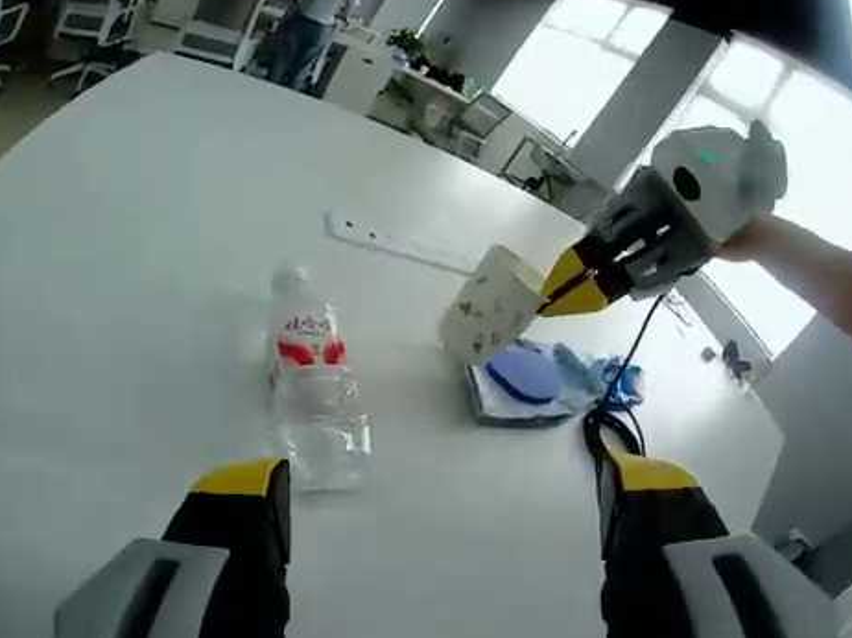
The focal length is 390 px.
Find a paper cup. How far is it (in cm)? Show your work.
Location: (495, 308)
Edges: (461, 287), (521, 330)
Apparent span = √((521 - 461)² + (330 - 287)²) = 74 px
Physical span ≈ 5.5 cm
Depth = focal length · physical span / apparent span = 390 · 5.5 / 74 = 29.0 cm
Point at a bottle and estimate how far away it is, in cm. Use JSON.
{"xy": [321, 423], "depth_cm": 21.2}
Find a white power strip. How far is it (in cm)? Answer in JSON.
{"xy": [343, 225], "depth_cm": 47.4}
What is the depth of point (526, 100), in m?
3.86
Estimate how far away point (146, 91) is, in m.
0.44
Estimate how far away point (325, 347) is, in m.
0.24
